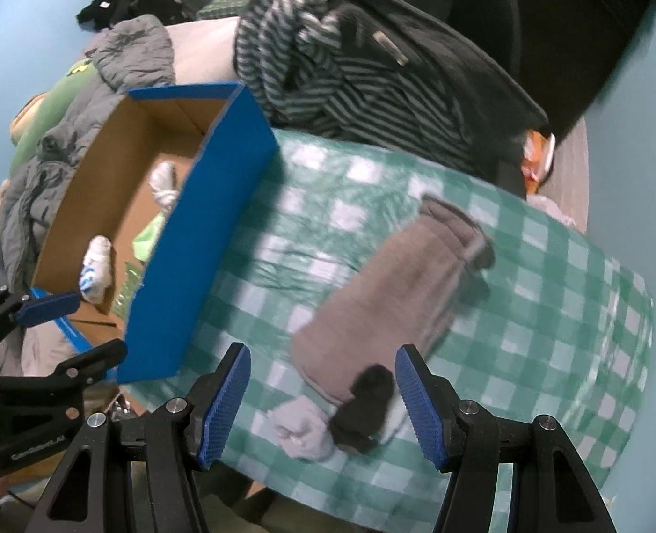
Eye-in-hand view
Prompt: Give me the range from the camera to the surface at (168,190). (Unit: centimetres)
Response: 29.6

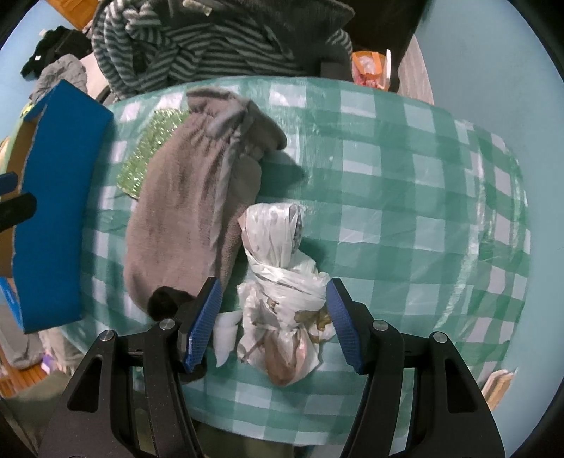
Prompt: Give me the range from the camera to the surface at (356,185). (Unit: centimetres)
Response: 17.1

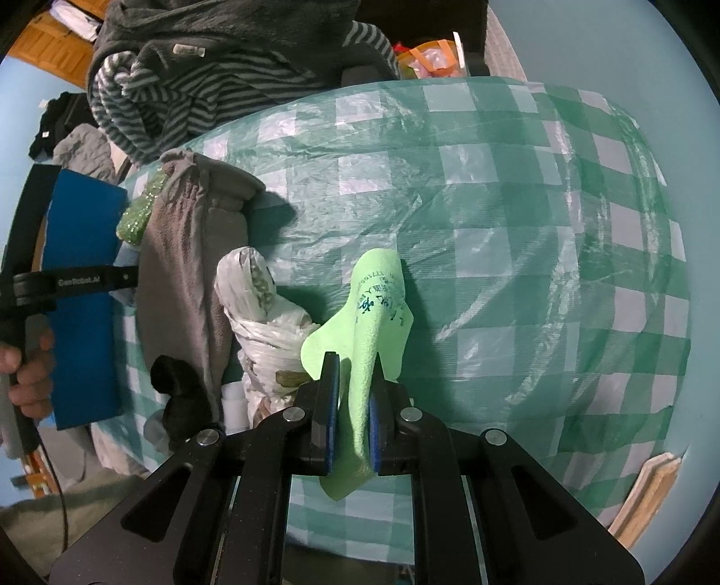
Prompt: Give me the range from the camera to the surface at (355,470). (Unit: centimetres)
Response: 8.5

